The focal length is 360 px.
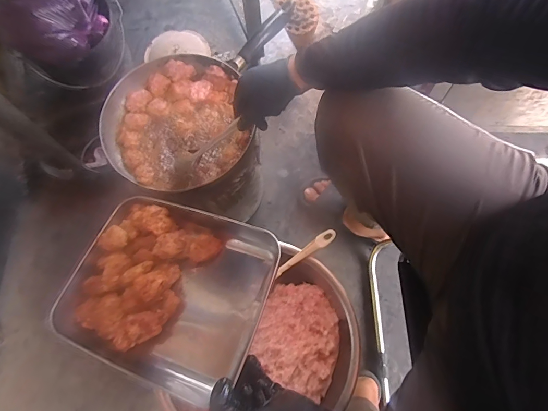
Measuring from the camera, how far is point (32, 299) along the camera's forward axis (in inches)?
34.40

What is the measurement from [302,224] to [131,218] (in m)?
0.512

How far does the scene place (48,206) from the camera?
3.040ft

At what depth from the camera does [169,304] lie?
0.453m

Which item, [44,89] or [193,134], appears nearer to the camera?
[193,134]

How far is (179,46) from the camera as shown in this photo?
0.958 meters

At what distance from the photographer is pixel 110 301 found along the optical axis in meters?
0.472

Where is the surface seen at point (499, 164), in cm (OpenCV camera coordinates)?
(29.6, -5.4, 45.6)

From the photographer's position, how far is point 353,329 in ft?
1.831

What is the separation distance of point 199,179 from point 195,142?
0.241 feet

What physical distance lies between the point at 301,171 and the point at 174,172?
1.542 ft

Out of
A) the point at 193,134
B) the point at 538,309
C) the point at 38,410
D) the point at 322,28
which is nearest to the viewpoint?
the point at 538,309

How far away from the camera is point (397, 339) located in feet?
2.876

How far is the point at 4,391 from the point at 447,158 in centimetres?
96.7

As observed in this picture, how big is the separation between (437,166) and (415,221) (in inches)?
3.18

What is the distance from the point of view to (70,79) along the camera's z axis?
81.7 cm

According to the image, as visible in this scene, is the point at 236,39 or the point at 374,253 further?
the point at 236,39

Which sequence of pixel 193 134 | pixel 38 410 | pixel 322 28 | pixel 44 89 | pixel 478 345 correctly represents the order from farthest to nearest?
pixel 322 28, pixel 44 89, pixel 38 410, pixel 193 134, pixel 478 345

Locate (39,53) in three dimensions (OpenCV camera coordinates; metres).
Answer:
(-0.479, -0.311, 0.741)

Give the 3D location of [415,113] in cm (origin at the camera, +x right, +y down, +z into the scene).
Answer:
(18.6, -12.1, 45.8)

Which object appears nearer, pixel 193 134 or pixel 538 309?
pixel 538 309

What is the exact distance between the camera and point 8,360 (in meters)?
0.815

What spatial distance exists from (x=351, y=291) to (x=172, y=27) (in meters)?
0.893
